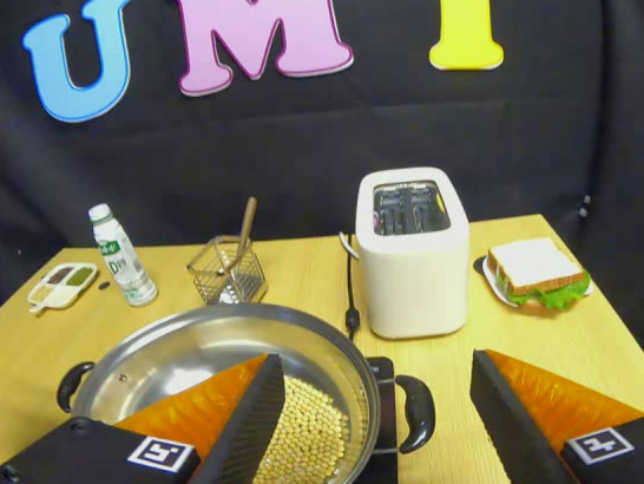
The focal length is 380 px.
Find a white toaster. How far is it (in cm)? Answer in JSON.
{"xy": [409, 213], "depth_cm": 45.2}
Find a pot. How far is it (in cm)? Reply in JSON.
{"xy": [205, 340], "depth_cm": 34.3}
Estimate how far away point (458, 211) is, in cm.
42.4
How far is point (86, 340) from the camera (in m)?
0.447
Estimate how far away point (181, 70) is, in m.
0.692
